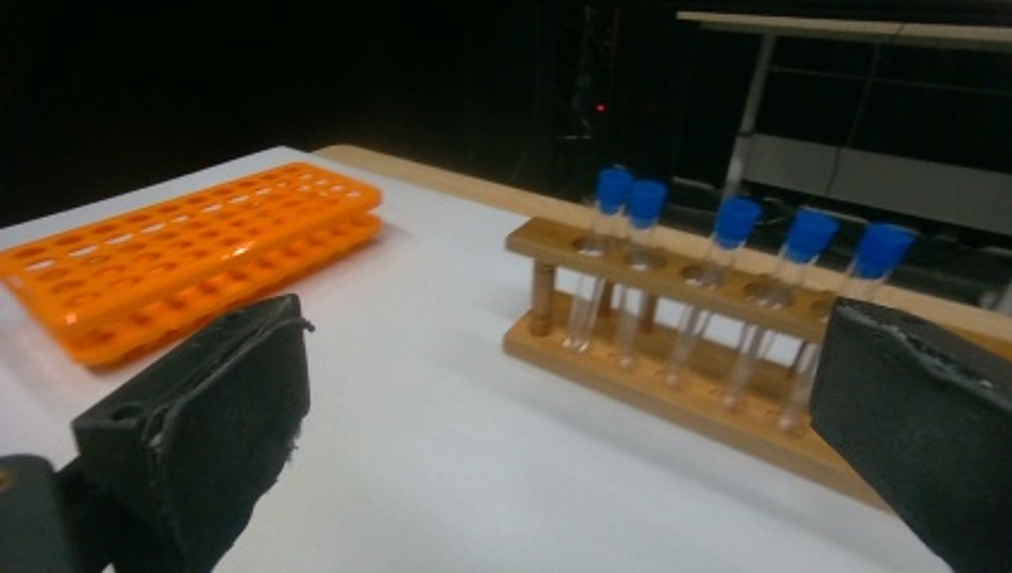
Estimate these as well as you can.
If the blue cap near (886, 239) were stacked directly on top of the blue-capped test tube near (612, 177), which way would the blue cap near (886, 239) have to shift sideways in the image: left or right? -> left
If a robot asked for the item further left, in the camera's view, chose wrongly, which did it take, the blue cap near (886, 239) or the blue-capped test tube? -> the blue cap
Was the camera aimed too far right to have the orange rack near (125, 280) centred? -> yes
